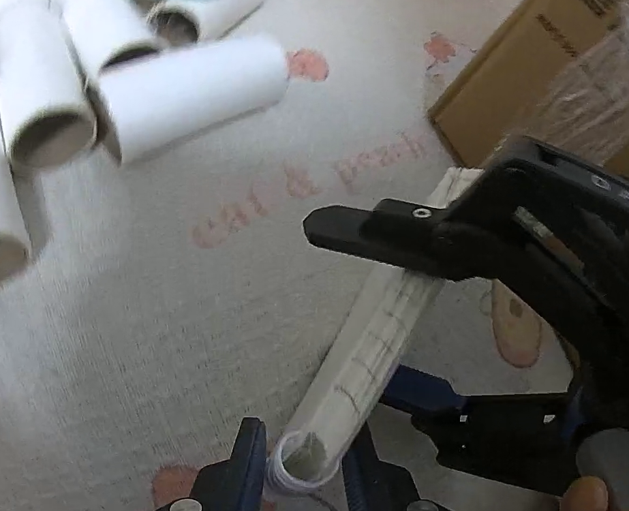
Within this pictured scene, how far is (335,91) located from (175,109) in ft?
0.446

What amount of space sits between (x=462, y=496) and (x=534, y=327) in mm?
126

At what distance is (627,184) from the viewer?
3.19 inches

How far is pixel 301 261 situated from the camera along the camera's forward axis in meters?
0.212

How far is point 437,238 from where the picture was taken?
0.105 meters

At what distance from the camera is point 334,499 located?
0.545ft

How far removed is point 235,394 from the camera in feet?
0.558

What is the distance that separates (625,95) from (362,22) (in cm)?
24.8

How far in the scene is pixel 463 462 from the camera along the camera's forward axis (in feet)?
0.525

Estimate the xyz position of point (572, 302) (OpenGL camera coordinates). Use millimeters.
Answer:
(66, -10, -93)

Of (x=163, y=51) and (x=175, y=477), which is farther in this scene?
(x=163, y=51)

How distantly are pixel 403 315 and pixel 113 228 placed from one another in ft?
0.457

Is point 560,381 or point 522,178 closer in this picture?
point 522,178

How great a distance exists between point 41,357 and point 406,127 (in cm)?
27.0

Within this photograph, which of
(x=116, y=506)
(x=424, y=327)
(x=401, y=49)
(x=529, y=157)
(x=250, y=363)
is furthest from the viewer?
(x=401, y=49)

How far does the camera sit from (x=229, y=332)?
0.596 ft

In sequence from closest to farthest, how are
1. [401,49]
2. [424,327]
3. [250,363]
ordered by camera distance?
[250,363] < [424,327] < [401,49]

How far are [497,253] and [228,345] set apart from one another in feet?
0.403

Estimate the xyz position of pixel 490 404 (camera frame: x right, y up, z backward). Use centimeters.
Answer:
(7.3, -5.9, -15.3)

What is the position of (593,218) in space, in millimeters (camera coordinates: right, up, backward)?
(64, 11, -82)

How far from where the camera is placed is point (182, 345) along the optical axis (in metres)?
0.170

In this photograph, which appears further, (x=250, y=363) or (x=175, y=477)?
(x=250, y=363)

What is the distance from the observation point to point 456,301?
240mm
